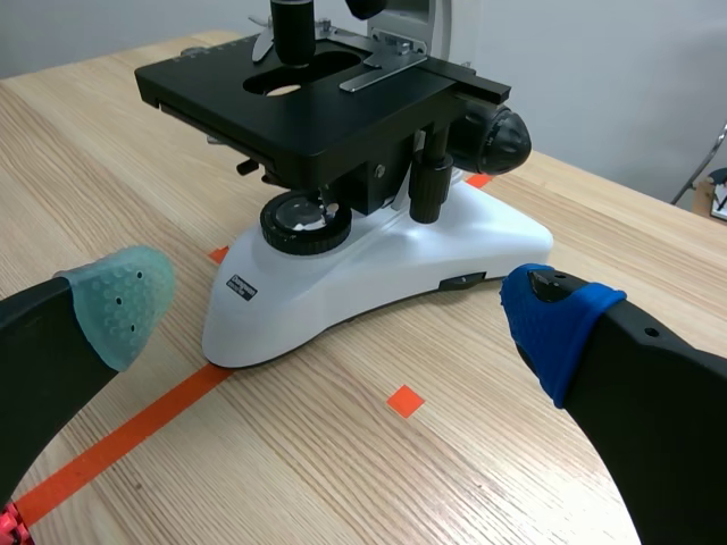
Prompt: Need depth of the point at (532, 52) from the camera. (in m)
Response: The depth is 1.110 m.

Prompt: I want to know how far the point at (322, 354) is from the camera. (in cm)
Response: The point at (322, 354) sits about 33.5 cm away.

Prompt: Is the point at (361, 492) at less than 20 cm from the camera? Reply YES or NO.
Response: NO

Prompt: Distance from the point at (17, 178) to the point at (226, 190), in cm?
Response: Estimated: 23.5 cm.

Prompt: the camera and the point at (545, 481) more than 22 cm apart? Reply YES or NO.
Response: YES

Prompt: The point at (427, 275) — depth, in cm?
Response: I'd say 35.4 cm.

